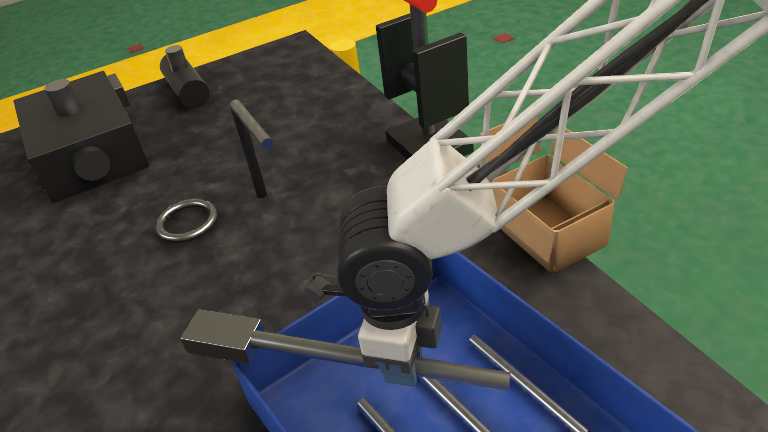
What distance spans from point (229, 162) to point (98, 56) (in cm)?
285.7

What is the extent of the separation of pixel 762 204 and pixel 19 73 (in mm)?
3710

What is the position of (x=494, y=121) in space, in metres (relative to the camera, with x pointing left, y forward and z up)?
(-0.469, 2.838, 0.401)

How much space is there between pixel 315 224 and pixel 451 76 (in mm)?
356

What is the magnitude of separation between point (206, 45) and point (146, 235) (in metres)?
2.748

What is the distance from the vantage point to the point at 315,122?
1457mm

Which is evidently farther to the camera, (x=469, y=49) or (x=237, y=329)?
(x=469, y=49)

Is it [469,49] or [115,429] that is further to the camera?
[469,49]

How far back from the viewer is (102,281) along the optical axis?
1.145m

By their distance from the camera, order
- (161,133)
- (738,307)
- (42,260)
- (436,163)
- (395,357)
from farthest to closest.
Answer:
(738,307) → (161,133) → (42,260) → (395,357) → (436,163)

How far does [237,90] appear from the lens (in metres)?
1.608

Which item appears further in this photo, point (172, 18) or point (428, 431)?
point (172, 18)

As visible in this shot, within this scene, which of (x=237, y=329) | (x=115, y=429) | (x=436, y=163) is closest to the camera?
(x=436, y=163)

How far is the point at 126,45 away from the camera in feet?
12.683

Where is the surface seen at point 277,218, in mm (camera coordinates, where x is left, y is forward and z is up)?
(194, 1221, -5)

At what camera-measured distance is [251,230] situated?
120.3cm

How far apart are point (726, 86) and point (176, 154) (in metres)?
2.404

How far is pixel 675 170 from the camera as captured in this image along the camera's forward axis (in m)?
2.459

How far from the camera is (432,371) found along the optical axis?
2.510 feet

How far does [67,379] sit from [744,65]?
9.789 ft

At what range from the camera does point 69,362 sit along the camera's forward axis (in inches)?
39.95

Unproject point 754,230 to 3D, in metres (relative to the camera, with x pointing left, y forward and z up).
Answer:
(-1.209, 2.183, -0.047)

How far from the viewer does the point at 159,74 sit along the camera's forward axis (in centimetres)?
352.3
